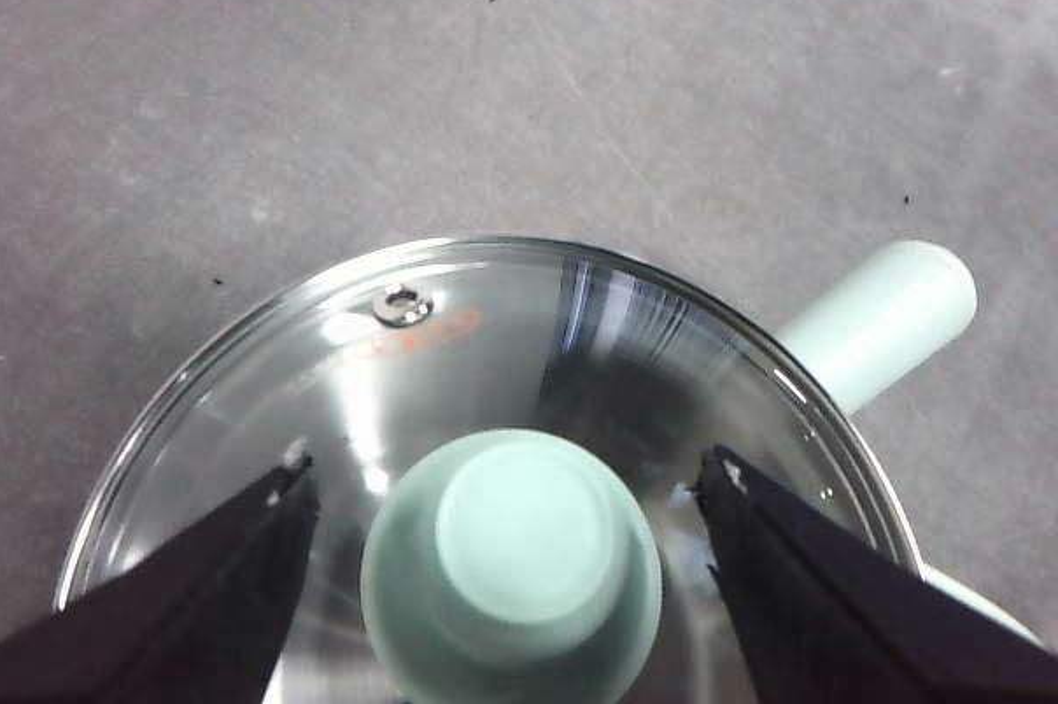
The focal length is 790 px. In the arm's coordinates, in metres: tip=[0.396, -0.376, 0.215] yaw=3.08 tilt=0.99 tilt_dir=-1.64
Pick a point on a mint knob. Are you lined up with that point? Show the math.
Mint knob: at (512, 568)
Going straight down, the gripper lands at: (516, 475)
Error right in the picture: about -0.001 m
Error up in the picture: about -0.015 m
Picture right, in the arm's axes = (cos(yaw), sin(yaw)) = (cos(3.08), sin(3.08)) = (-0.998, 0.062)
Picture up, in the arm's axes = (-sin(yaw), cos(yaw)) = (-0.062, -0.998)
Move = error right * picture right + error up * picture up = -0.001 * (-0.998, 0.062) + (-0.015) * (-0.062, -0.998) = (0.002, 0.015) m
Goal = tip + move = (0.396, -0.376) + (0.002, 0.015) = (0.398, -0.361) m
Distance to move = sqrt(0.002^2 + 0.015^2) = 0.015 m
Lined up (within 0.02 m)? 0.015 < 0.02, so yes
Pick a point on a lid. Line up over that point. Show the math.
Lid: at (463, 389)
Going straight down, the gripper lands at: (516, 475)
Error right in the picture: about -0.013 m
Error up in the picture: about 0.041 m
Picture right, in the arm's axes = (cos(yaw), sin(yaw)) = (cos(3.08), sin(3.08)) = (-0.998, 0.062)
Picture up, in the arm's axes = (-sin(yaw), cos(yaw)) = (-0.062, -0.998)
Move = error right * picture right + error up * picture up = -0.013 * (-0.998, 0.062) + 0.041 * (-0.062, -0.998) = (0.010, -0.042) m
Goal = tip + move = (0.396, -0.376) + (0.010, -0.042) = (0.406, -0.418) m
Distance to move = sqrt(0.010^2 + (-0.042)^2) = 0.043 m
Lined up already (within 0.02 m)? 0.043 >= 0.02, so no
